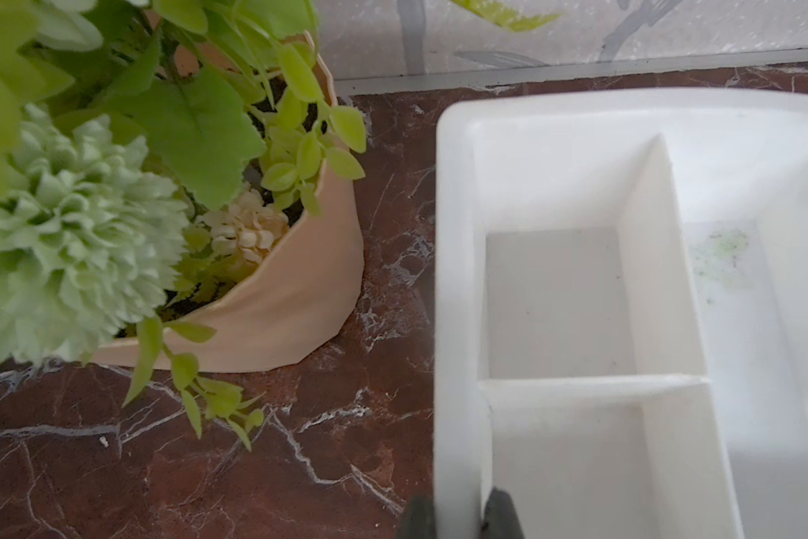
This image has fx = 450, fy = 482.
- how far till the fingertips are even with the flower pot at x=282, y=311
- Looks like 5 inches.
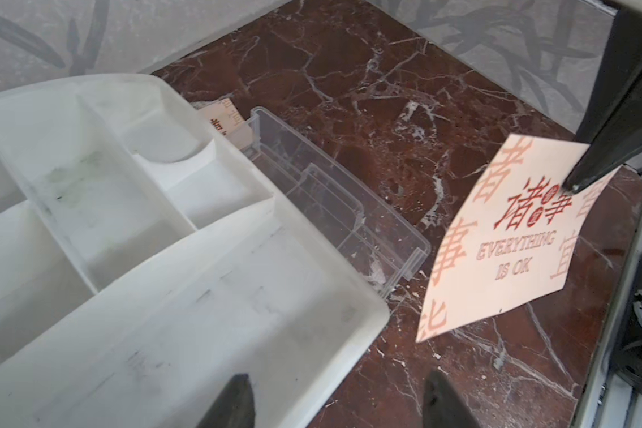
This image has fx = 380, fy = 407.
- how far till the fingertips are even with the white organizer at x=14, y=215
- Looks like 4 inches.
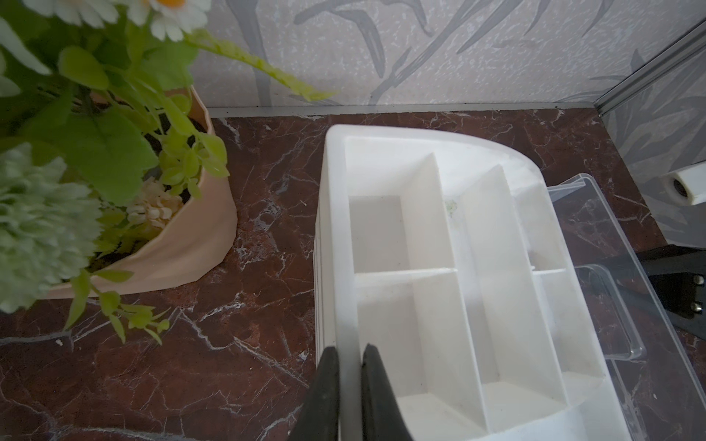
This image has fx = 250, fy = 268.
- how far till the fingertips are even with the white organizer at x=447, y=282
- Looks like 2 inches.
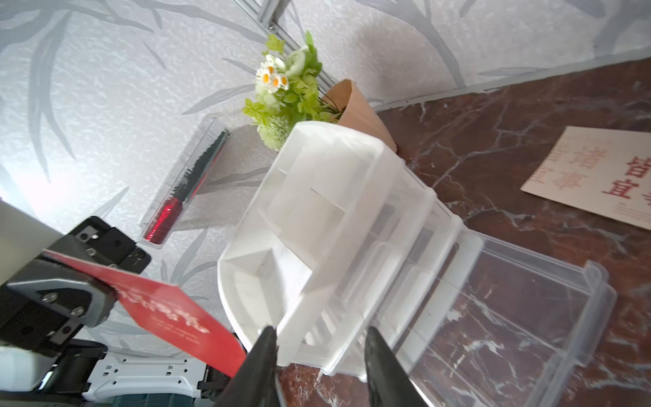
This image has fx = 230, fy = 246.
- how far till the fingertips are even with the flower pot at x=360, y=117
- Looks like 16 inches.
